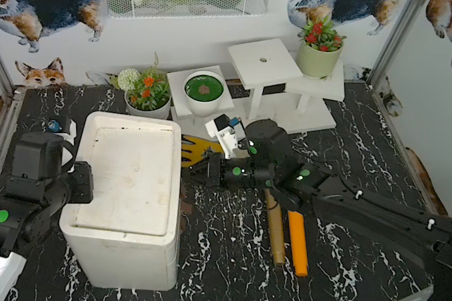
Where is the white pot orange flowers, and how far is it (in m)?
(148, 92), 0.977 m
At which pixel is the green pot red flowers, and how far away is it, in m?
(320, 46), 0.972 m
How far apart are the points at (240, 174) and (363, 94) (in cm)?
73.4
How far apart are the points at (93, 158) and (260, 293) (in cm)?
46.4
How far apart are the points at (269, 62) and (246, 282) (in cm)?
53.0
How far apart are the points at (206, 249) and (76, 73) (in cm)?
69.7
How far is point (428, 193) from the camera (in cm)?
104.3
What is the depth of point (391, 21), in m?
1.11
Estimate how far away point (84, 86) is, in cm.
126.7
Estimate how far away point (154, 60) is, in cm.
107.4
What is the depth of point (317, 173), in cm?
62.5
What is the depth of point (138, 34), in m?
1.14
